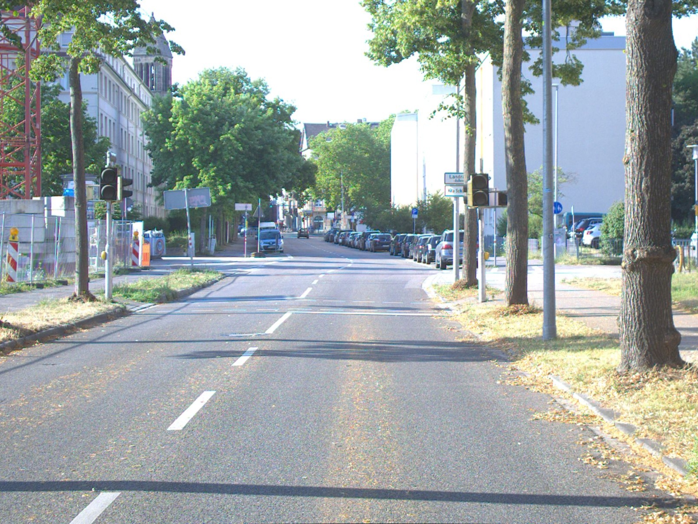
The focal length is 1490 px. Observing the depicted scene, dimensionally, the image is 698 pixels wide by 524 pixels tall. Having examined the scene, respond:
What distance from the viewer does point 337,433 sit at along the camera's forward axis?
11.8 m

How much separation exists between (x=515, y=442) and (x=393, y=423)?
1.32m

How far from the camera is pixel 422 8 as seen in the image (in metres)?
35.8

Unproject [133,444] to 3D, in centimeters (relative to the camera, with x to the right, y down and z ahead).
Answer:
(-161, 135, 1118)

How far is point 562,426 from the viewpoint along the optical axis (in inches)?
486

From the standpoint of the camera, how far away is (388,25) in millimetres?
40935

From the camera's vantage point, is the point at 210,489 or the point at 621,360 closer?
the point at 210,489

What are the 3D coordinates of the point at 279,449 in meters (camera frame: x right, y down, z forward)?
(-0.50, 1.35, 10.82)

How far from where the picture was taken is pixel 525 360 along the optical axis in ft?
62.4

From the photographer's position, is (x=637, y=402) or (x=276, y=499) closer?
(x=276, y=499)

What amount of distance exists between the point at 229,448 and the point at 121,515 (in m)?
2.75

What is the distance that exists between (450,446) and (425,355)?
8667mm

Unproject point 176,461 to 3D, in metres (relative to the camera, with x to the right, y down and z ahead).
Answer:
(-1.17, 1.35, 10.21)

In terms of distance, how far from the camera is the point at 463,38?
39.1m

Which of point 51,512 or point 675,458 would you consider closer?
point 51,512

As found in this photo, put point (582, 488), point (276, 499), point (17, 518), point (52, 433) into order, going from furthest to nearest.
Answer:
point (52, 433), point (582, 488), point (276, 499), point (17, 518)

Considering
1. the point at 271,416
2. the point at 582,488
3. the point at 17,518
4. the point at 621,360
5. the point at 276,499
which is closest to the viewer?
the point at 17,518

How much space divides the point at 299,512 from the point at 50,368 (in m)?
10.1

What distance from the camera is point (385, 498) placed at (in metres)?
8.85

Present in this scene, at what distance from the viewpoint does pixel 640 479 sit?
9.60 metres

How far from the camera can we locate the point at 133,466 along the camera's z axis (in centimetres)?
1005

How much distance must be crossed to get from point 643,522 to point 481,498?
1113 millimetres

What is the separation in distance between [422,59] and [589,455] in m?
30.8
